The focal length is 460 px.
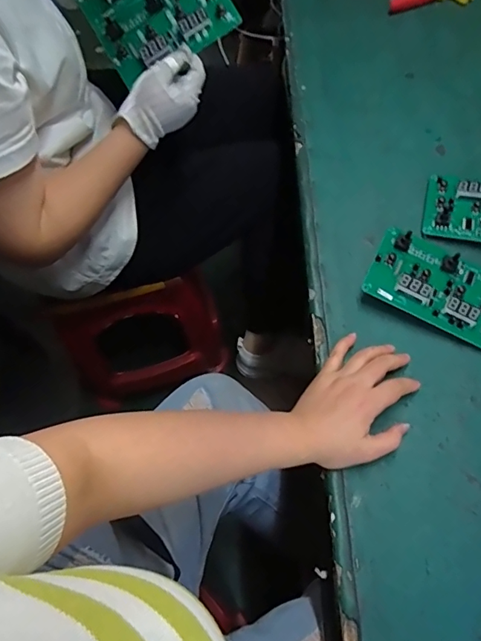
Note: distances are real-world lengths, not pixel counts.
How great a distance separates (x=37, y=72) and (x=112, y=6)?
0.166m

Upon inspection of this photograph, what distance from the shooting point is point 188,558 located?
56.3cm

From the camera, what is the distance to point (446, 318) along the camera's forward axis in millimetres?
501

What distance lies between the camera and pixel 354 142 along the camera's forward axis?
65.3cm

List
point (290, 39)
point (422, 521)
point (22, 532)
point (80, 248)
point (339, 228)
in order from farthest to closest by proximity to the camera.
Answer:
point (290, 39)
point (80, 248)
point (339, 228)
point (422, 521)
point (22, 532)

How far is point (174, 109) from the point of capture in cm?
59.0

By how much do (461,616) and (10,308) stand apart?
130.4 cm

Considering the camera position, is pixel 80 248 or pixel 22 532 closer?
pixel 22 532

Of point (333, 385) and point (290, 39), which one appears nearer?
point (333, 385)

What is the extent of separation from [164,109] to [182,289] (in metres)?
0.347

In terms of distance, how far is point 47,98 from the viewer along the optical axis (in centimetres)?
57.4

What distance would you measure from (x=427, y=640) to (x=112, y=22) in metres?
0.778

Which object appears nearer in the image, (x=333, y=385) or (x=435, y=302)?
(x=333, y=385)

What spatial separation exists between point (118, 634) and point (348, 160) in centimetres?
60.2

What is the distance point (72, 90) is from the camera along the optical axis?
610 millimetres

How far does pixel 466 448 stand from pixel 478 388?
71 mm

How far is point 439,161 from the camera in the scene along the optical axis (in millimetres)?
630

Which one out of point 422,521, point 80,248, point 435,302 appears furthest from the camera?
point 80,248

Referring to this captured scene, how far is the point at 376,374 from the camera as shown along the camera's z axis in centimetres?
45.6

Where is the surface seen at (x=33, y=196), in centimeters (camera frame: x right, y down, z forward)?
(-23.8, -14.3, 55.3)

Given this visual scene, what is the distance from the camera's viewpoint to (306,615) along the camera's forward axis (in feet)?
1.548

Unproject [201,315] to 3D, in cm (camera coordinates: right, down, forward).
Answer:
(-9.0, -1.1, 109.3)

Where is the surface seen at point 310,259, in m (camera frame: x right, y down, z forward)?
(0.088, -0.074, 0.564)
